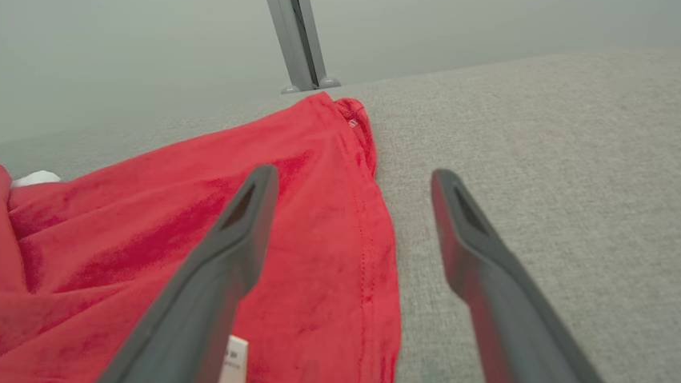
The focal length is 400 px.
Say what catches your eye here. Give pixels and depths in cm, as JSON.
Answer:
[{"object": "hem", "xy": [385, 290], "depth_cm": 17.7}]

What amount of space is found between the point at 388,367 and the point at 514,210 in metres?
0.105

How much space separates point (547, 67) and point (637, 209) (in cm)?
18.7

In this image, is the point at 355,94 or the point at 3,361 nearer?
the point at 3,361

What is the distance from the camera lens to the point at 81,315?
0.174 metres

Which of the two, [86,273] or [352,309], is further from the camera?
[86,273]

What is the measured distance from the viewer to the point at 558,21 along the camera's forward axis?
1.881 feet

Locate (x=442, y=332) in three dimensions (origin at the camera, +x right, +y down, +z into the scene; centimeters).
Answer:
(4.2, 5.7, 16.3)

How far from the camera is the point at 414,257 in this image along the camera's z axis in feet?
0.628

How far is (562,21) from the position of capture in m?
0.573

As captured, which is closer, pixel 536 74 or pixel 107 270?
pixel 107 270

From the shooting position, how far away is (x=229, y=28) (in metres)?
0.617

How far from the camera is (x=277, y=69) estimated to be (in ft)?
2.161

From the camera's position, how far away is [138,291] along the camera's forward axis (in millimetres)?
180

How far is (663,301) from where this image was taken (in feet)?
0.506

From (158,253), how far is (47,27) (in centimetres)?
65.3

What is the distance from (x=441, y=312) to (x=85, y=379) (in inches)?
5.88

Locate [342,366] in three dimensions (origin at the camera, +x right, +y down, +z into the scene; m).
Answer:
(0.001, 0.066, 0.154)
